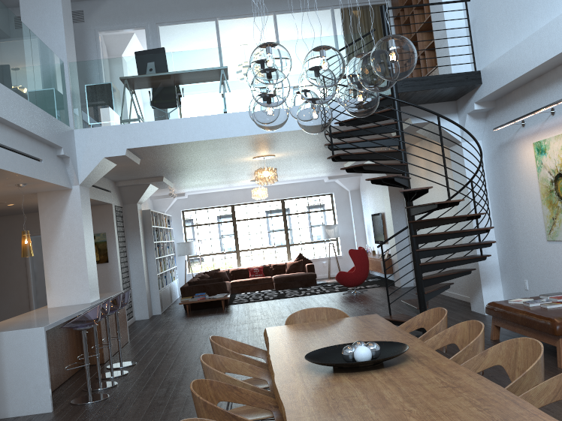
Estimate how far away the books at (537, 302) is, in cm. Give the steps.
Opposite edges: (523, 305), (552, 301)
Physical size: about 30.5 cm
Size in the image = sqrt((552 - 523)^2 + (305 - 301)^2) = 29 px
Focal length: about 670 px
Depth = focal length * physical size / size in the image = 670 * 30.5 / 29 = 704.7 cm
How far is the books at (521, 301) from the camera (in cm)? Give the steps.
Opposite edges: (508, 300), (533, 300)
Physical size: about 28.4 cm
Size in the image = 533 - 508 = 25 px
Depth = focal length * physical size / size in the image = 670 * 28.4 / 25 = 761.1 cm
